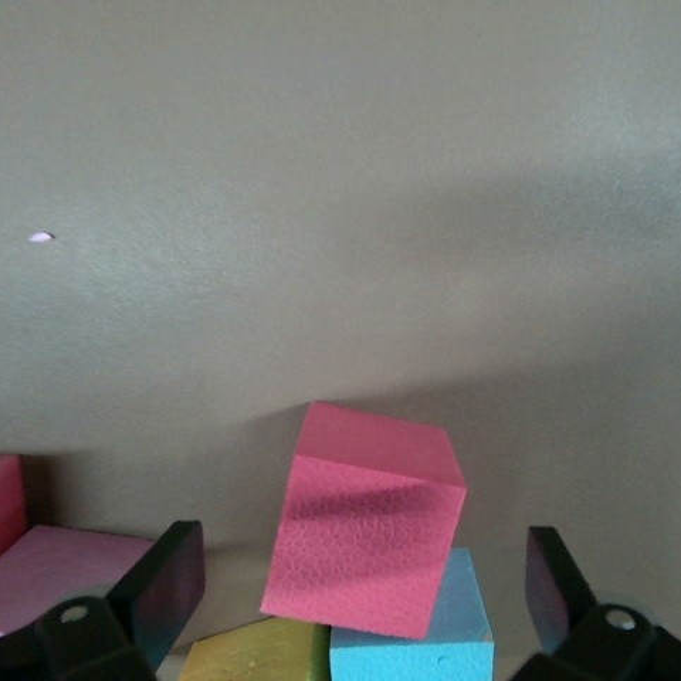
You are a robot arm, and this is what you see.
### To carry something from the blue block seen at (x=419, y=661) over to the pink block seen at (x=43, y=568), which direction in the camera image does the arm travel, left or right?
Left

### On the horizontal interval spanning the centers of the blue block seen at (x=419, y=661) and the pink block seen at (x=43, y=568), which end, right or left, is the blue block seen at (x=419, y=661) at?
Right

